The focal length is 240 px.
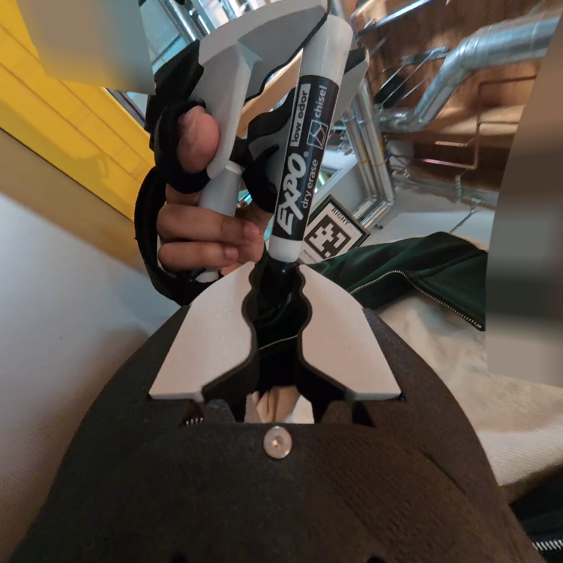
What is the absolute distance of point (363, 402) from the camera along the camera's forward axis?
0.062 metres

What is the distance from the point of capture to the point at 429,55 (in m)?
2.372

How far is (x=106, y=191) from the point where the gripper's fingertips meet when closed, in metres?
0.294

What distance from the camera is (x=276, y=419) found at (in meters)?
0.295

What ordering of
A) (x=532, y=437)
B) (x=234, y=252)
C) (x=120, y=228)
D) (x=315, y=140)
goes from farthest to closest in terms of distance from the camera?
(x=120, y=228) > (x=532, y=437) > (x=234, y=252) > (x=315, y=140)

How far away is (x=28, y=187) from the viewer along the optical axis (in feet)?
0.662

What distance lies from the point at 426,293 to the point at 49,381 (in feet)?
1.079

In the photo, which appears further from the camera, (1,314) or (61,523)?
(1,314)

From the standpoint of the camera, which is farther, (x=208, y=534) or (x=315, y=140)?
(x=315, y=140)

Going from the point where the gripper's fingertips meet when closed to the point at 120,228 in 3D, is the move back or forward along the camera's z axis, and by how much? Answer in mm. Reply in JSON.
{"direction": "forward", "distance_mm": 144}

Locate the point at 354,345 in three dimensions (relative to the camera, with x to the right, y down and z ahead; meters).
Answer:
(0.024, 0.021, 0.077)

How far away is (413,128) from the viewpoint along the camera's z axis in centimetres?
231.0

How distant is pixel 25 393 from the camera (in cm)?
9.4

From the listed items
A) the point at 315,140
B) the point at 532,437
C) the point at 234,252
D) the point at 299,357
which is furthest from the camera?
the point at 532,437

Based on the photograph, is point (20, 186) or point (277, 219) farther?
point (20, 186)

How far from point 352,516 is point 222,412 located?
33 mm

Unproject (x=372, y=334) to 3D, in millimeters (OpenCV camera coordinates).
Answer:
(31, 18, 81)

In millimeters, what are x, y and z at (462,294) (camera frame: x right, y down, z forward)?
(208, 15, 271)

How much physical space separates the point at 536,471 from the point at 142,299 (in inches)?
13.67

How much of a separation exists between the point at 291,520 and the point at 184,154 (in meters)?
0.128

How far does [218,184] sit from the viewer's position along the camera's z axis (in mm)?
144

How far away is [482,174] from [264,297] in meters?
3.468

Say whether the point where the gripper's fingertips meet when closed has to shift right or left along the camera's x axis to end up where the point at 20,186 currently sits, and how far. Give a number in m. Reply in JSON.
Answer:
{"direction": "left", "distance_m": 0.212}

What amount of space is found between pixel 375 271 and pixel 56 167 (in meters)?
0.423

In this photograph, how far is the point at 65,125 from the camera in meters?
0.255

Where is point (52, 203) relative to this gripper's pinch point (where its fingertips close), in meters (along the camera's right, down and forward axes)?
(-0.205, -0.062, 0.069)

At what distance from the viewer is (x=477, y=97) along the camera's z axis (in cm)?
226.2
